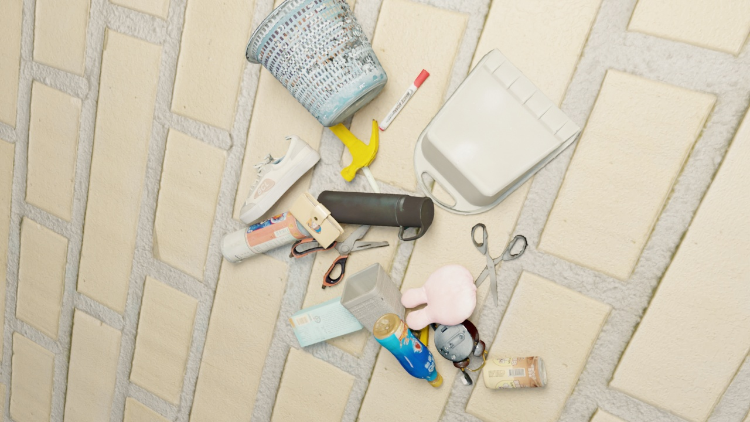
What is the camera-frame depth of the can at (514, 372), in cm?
106.7
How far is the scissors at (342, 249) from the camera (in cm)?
115.9
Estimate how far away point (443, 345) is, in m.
1.126
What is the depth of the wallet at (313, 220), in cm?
110.4
